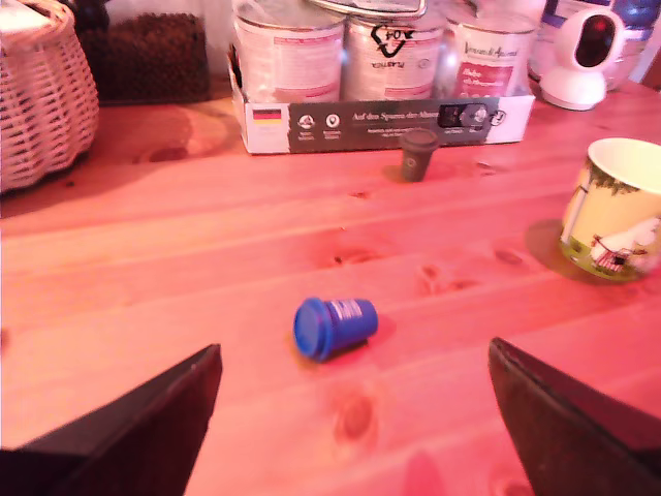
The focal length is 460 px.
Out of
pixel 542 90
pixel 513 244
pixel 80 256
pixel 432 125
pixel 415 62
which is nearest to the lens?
pixel 80 256

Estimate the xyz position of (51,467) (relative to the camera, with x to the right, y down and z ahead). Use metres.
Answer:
(-0.040, 0.031, 0.066)

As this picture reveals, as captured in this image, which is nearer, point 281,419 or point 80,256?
point 281,419

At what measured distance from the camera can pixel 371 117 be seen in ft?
1.527

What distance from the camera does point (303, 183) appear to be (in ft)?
1.415

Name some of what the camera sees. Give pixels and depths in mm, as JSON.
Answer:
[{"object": "tin box", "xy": [372, 116], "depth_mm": 465}]

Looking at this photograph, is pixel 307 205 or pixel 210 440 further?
pixel 307 205

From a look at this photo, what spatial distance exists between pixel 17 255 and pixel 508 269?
35.5 cm

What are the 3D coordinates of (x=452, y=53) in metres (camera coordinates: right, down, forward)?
(0.118, -0.198, 0.466)

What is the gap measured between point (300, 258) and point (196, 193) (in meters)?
0.124

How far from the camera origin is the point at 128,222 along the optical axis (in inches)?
14.41

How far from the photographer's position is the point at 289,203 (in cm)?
40.4

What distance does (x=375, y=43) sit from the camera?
43.1 centimetres

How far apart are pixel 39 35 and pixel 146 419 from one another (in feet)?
1.164

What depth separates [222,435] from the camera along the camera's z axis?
9.28 inches

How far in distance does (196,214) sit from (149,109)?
0.222 metres

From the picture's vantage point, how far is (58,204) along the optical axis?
1.242 ft

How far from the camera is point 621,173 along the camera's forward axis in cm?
36.4
